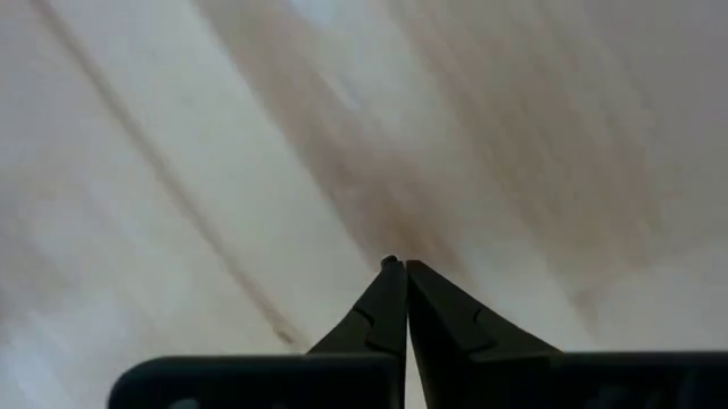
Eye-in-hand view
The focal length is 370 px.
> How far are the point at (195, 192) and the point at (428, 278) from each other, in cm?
~8.8 centimetres
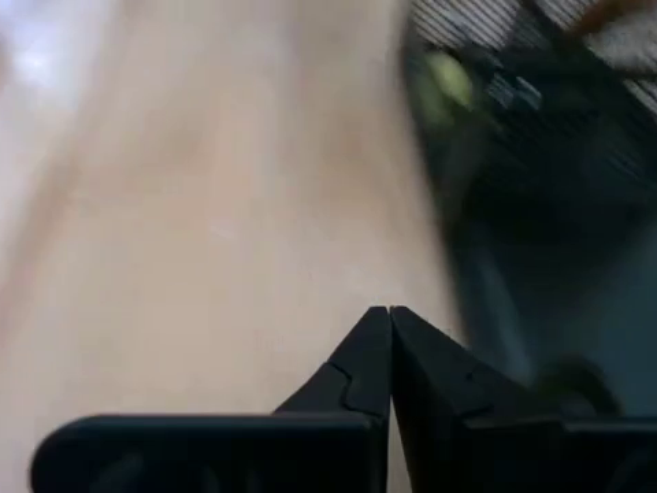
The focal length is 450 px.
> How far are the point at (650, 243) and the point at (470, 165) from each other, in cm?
~6.7 centimetres
